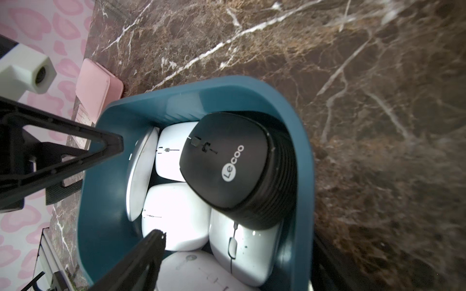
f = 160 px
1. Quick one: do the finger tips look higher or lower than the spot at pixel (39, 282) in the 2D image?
higher
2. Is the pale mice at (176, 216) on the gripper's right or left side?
left
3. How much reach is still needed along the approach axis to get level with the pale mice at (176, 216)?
0.04 meters
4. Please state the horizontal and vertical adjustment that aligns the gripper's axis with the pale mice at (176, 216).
left: 0.05 meters, down: 0.03 meters
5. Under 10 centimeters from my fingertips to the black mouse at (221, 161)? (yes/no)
yes
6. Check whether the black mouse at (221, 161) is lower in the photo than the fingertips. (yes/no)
no
